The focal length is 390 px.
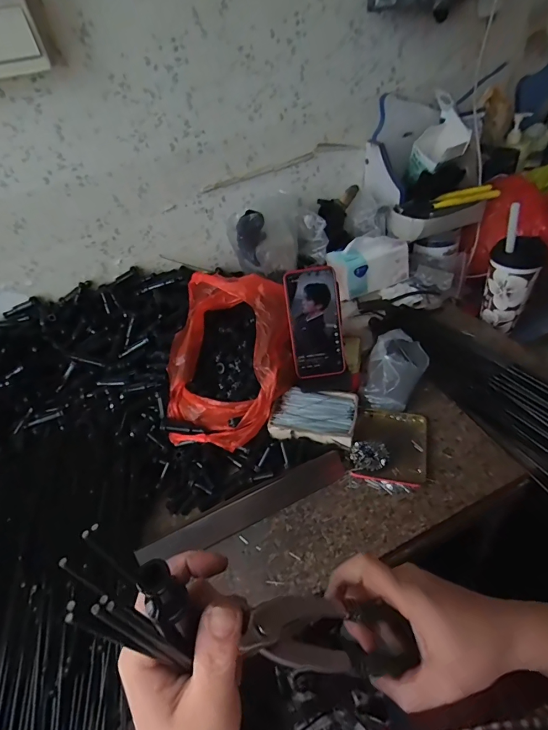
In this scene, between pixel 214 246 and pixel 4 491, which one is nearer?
pixel 4 491

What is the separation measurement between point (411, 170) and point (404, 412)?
60.1cm

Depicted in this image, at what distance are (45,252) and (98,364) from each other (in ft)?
0.790

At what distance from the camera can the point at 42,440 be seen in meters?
0.592

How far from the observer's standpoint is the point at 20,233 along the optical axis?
0.687 metres

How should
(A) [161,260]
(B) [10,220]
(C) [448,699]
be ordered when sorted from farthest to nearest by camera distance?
(A) [161,260] > (B) [10,220] > (C) [448,699]

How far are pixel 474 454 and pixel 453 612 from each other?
1.064 feet

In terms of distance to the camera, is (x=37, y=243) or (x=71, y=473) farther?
(x=37, y=243)

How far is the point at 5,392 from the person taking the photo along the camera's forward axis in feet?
2.221

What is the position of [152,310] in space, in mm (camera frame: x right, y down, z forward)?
(-222, -101, 709)

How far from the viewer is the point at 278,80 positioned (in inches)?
28.29

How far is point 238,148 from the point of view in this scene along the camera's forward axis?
0.756m

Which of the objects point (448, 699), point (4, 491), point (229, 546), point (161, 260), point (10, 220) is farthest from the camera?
point (161, 260)

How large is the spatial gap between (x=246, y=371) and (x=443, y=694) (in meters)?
0.443

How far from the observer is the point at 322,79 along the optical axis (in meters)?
0.744

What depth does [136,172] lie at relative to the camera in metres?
0.709

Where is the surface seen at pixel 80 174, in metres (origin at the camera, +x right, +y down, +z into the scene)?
(-0.338, -0.332, 0.676)

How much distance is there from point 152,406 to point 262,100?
59.7 cm

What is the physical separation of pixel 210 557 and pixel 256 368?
0.376m

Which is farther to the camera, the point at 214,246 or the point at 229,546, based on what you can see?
the point at 214,246

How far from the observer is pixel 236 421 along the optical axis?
573 millimetres

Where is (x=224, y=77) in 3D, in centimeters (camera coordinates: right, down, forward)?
(-8.8, -50.4, 67.8)

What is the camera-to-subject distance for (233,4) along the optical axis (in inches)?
24.52
